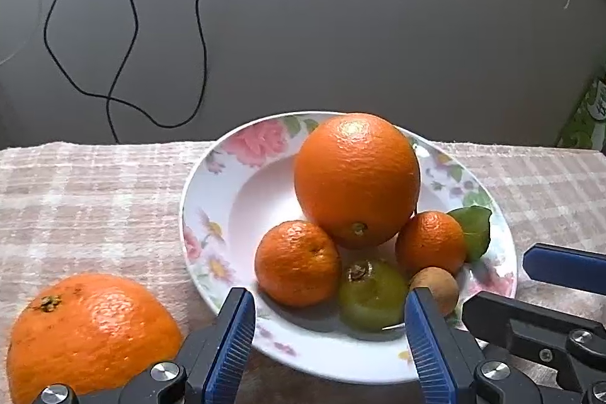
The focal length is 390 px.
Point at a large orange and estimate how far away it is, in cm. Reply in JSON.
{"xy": [356, 166], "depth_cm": 17.6}
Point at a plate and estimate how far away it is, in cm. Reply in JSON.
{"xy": [237, 191], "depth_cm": 20.8}
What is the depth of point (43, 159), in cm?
21.8
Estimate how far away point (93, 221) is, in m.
0.196
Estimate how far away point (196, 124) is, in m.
0.562
